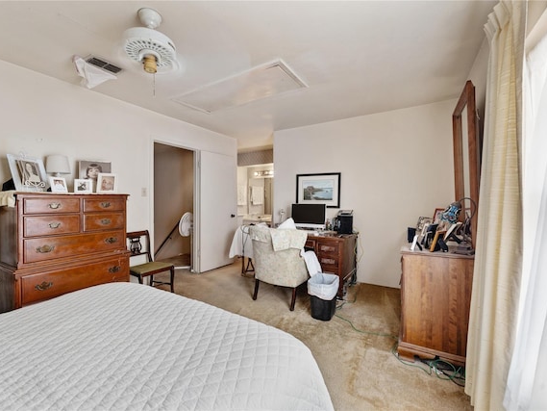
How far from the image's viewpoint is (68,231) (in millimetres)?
2065

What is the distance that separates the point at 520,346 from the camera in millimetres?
1144

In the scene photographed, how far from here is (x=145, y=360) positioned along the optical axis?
2.69 feet

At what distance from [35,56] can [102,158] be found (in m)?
1.04

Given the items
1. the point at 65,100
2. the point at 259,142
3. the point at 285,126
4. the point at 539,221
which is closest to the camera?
the point at 539,221

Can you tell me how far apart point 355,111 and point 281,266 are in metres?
2.27

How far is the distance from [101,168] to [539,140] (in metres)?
3.43

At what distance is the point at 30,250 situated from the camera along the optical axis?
184 cm

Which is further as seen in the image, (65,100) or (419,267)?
(65,100)

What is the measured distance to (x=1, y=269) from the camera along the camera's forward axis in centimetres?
191

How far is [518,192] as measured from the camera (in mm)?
1179

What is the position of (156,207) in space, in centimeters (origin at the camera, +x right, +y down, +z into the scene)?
(-250, 4, 520)

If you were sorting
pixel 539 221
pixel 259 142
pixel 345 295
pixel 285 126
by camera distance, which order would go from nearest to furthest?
pixel 539 221
pixel 345 295
pixel 285 126
pixel 259 142

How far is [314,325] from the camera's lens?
94.4 inches

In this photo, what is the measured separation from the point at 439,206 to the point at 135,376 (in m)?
3.51

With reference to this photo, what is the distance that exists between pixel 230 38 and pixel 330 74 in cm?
101

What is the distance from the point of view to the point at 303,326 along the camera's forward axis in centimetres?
237

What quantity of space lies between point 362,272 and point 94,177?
11.8 ft

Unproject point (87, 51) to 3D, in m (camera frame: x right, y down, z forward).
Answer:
(-1.47, -1.21, 1.90)

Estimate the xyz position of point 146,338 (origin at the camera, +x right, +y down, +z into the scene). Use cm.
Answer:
(-49, 51, 95)

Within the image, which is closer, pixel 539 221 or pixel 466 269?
pixel 539 221

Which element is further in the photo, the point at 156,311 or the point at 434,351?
the point at 434,351

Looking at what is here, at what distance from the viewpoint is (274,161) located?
14.1 feet
